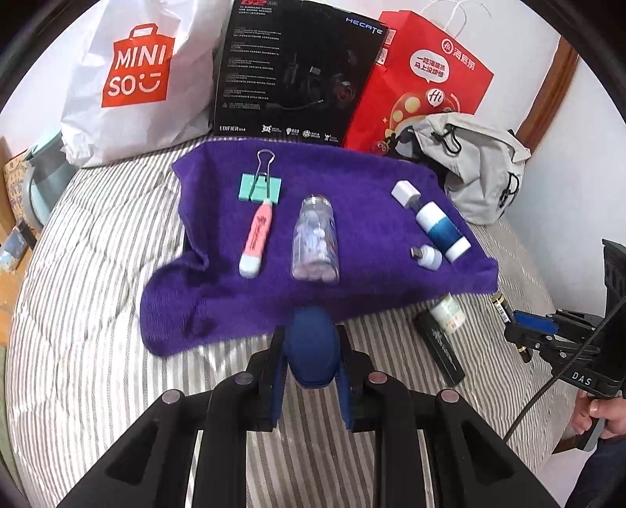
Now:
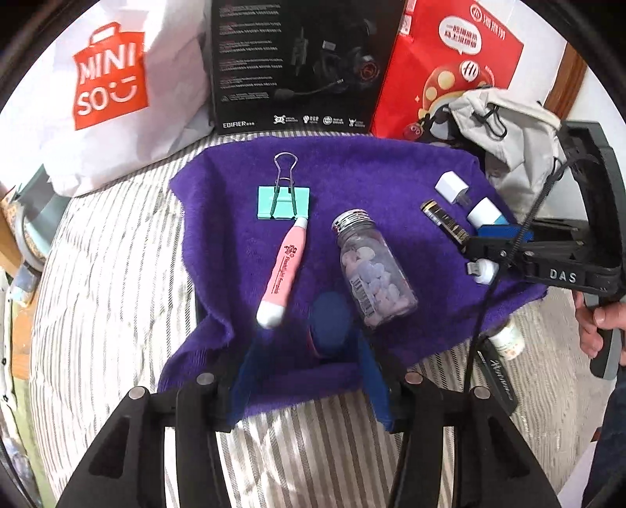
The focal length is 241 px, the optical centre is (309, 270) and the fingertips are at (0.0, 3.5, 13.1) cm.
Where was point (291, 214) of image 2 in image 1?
[265, 198]
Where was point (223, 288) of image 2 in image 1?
[206, 239]
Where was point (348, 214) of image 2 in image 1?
[308, 198]
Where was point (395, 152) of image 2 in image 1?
[356, 160]
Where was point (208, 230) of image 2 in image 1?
[200, 198]
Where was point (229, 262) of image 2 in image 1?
[211, 225]
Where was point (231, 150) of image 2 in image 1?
[225, 146]
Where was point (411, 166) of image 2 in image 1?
[372, 174]
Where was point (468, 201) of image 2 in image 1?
[419, 205]
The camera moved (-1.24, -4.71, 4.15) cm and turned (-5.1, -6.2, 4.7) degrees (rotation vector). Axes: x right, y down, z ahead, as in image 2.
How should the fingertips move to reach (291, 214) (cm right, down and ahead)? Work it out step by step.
Match in image 1: (265, 198)
Lens distortion: too large to triangulate
Depth by eye ~ 19.2 cm
Right of the camera ~ -1.5 cm
Down from the camera ~ -4.6 cm
From the fingertips = (right, down, depth) - fingertips = (-1.5, -4.6, 19.2) - (0.0, 3.5, 13.1) = (-1.5, -8.1, 6.1) cm
Would closing now pinch that exact spot? no
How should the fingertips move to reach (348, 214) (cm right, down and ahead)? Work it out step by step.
Match in image 1: (308, 198)
Lens distortion: small
Corrected for the turn = (308, 198) rotated by (5.1, 6.2, -4.7) degrees = (328, 173)
Shift in y = 173 - 214 = -41 px
Pixels from centre = 173 - 270 = -97 px
Depth = (focal length * move down - pixels from centre * move ahead) / shift = (241 * (-4.71) - (-97) * 4.15) / (-41) = (-1135.11 - (-402.55)) / (-41) = -732.56 / (-41) = 17.9 cm
Right of the camera = (x - centre x) * depth / focal length = (348 - 309) * 17.9 / 241 = 2.9 cm
Down from the camera = (y - centre y) * depth / focal length = (214 - 270) * 17.9 / 241 = -4.2 cm
From the fingertips = (right, down, depth) - fingertips = (2.9, -4.2, 17.9) - (0.0, 3.5, 13.1) = (2.9, -7.7, 4.8) cm
Would closing now pinch that exact spot? no
